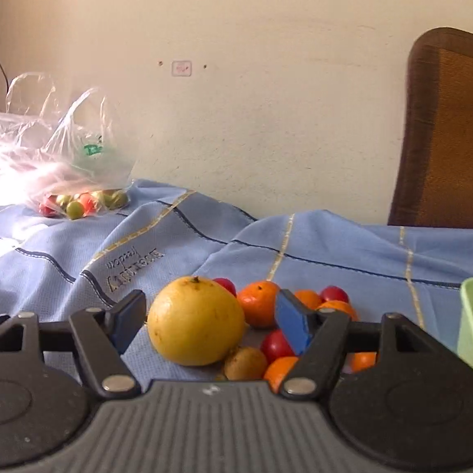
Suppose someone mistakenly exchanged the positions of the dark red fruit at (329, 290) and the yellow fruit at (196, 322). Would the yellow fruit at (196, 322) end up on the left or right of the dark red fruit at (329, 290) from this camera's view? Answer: right
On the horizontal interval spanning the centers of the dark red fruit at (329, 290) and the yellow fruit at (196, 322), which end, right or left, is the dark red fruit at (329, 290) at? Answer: right
